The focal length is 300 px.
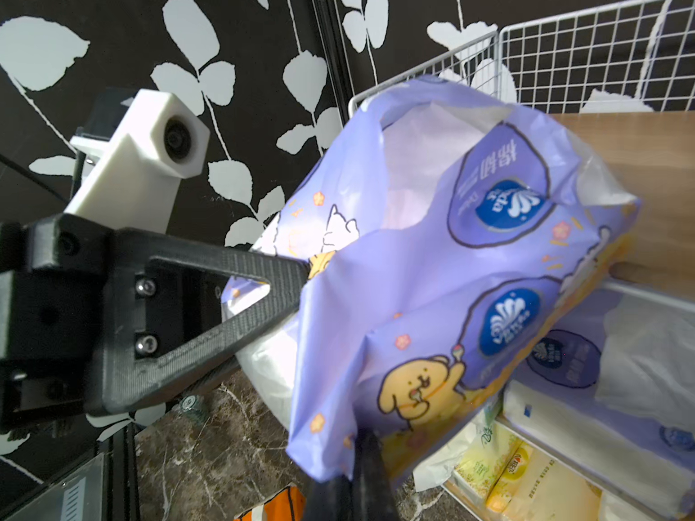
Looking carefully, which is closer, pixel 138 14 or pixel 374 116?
pixel 374 116

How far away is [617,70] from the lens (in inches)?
12.83

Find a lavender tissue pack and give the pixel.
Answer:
[456,281]

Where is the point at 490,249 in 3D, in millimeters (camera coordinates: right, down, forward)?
(46, -3, 98)

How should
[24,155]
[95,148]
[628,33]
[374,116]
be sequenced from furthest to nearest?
1. [24,155]
2. [628,33]
3. [95,148]
4. [374,116]

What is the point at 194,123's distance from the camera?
16.7cm

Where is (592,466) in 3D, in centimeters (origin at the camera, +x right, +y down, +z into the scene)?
(16.0, 12.6, 19.4)

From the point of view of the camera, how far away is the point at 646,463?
163 mm

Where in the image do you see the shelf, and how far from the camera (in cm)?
(689, 188), 15.6 cm

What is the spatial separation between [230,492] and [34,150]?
1.922 ft

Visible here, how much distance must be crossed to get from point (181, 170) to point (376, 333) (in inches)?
5.44

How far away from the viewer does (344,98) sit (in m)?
0.690

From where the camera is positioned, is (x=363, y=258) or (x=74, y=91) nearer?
(x=363, y=258)

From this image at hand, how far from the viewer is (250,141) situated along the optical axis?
62.3cm

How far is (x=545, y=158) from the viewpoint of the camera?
0.357 ft

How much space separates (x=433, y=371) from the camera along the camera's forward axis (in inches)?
3.44

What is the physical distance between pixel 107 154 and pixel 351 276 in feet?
0.425

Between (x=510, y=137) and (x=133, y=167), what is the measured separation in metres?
0.165

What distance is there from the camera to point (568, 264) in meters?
0.096
